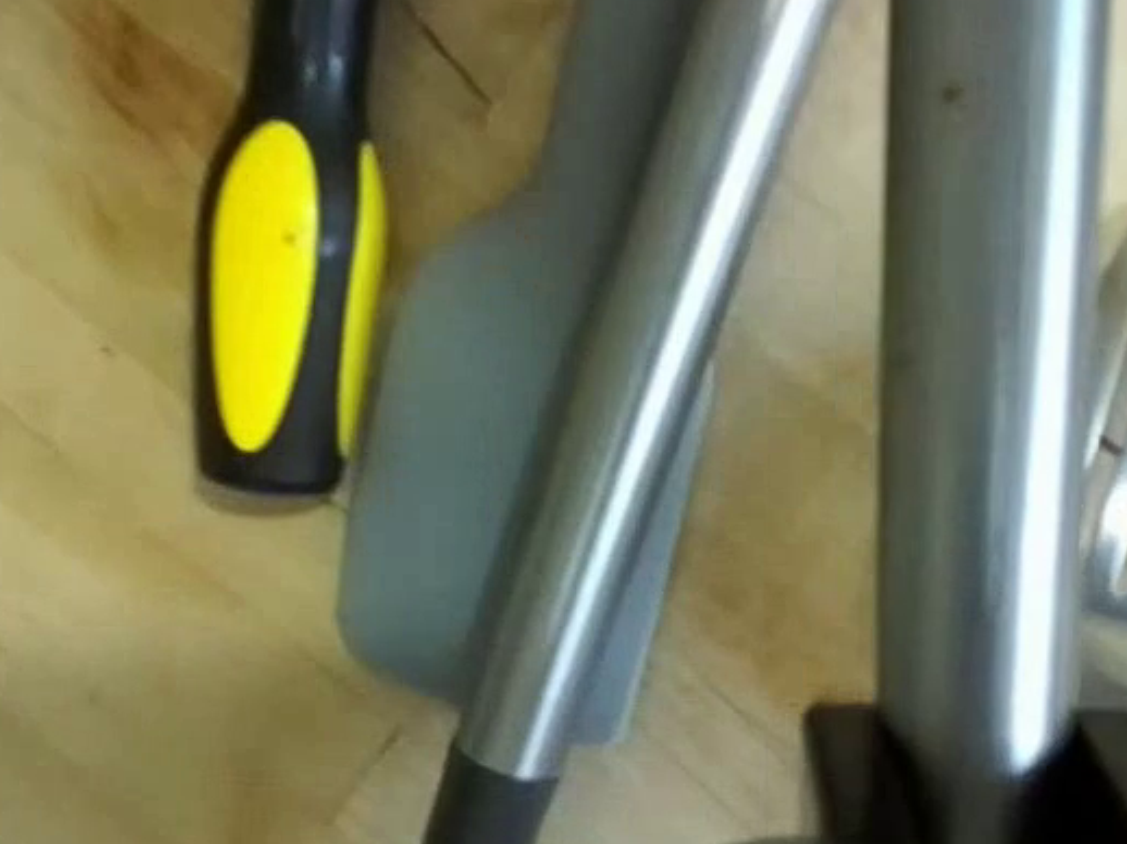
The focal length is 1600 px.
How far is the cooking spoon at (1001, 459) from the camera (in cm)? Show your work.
Actual span ≈ 1.9 cm
Edge pixels: (882, 456), (1085, 462)
Span in the image = √((1085 − 882)² + (462 − 456)²) = 203 px
Distance from the camera = focal length × actual span ÷ span in the image = 1600 × 1.9 ÷ 203 = 15.0 cm
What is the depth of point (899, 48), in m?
0.146
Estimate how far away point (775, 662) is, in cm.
26.7
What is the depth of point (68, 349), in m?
0.270
